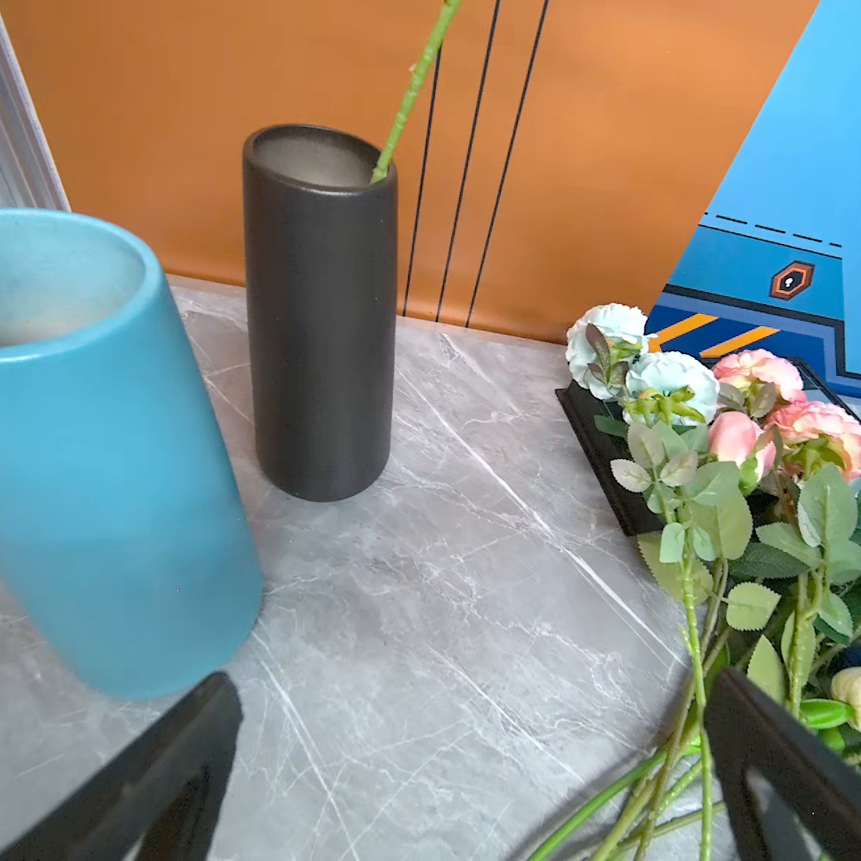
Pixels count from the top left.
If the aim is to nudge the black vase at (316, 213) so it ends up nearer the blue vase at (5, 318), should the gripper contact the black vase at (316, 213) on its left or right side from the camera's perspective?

right

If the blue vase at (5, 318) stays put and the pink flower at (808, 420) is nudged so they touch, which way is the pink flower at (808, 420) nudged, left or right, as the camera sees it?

left

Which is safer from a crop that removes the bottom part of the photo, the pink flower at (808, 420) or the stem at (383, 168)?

the stem

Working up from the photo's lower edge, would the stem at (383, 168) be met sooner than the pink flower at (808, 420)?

no

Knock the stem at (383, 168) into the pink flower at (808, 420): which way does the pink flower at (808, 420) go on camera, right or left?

right

